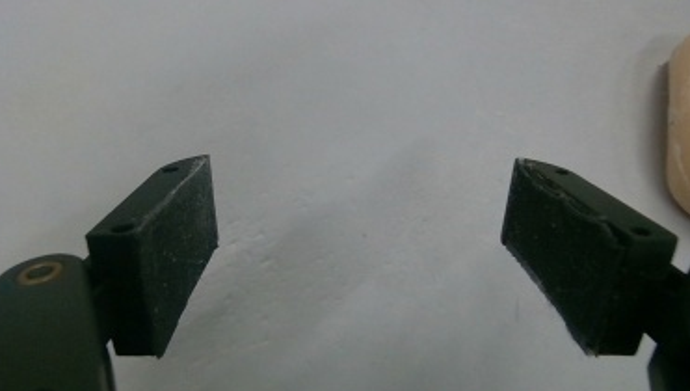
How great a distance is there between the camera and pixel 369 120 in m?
0.156

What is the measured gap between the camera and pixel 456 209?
14.6cm

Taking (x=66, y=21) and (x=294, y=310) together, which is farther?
(x=66, y=21)

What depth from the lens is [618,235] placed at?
72 mm

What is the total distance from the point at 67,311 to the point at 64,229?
0.084 metres

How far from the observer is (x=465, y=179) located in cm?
15.1

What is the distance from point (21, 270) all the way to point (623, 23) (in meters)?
0.244

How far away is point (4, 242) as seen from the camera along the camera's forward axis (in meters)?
0.124

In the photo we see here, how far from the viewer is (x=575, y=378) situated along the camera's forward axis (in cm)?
12.8

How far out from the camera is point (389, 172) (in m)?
0.149

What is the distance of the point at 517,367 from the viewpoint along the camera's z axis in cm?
12.8

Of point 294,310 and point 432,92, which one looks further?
point 432,92

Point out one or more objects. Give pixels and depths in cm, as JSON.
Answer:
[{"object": "mat", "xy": [331, 80], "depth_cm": 16.1}]

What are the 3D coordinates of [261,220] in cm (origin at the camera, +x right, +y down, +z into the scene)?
(-2.8, 0.8, 13.6)

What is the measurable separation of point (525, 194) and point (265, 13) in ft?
0.431

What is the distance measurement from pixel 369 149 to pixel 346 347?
0.228 ft

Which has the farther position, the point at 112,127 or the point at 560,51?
the point at 560,51

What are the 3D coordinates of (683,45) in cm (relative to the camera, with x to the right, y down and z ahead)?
(14.0, -6.2, 16.9)
